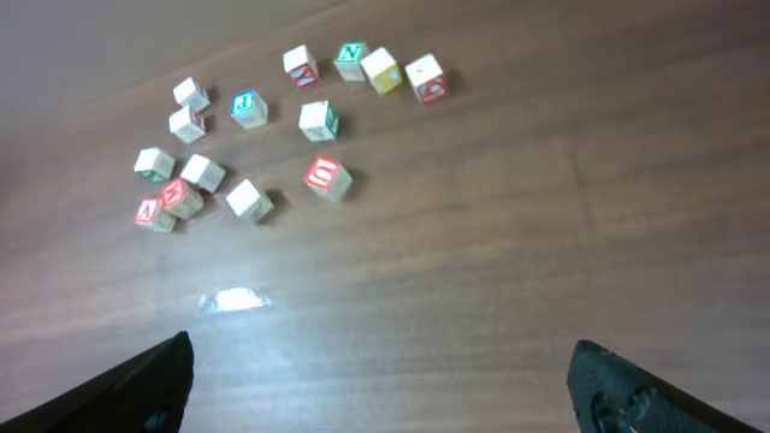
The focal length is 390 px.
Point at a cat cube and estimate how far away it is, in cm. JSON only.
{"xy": [153, 167], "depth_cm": 47.4}
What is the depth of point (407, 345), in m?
0.316
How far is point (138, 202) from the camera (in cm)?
49.9
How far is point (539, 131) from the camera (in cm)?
35.1
